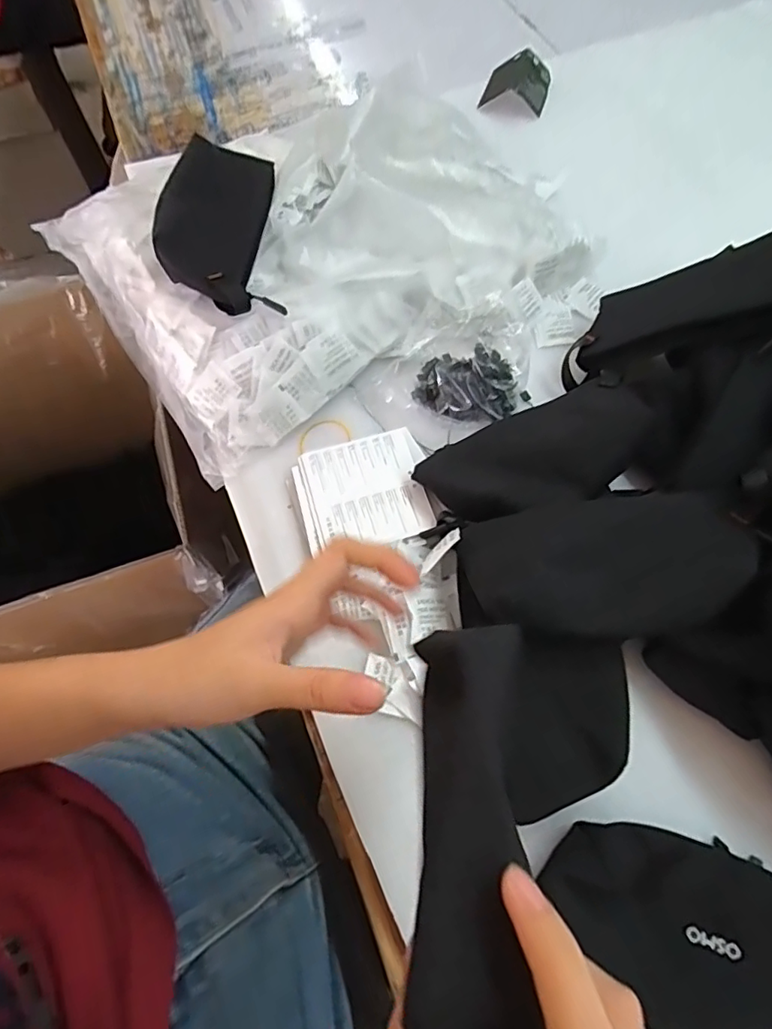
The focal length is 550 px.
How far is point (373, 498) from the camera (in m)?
0.458
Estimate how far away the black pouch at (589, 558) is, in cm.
37.3
